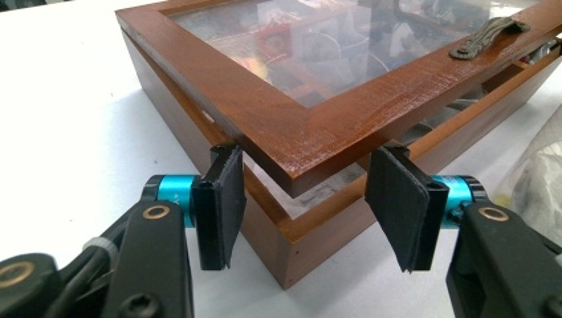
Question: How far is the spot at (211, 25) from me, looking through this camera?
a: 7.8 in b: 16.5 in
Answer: a: 7.8 in

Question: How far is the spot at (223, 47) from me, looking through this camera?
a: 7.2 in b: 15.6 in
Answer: a: 7.2 in

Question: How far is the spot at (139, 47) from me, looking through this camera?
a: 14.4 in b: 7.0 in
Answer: b: 7.0 in

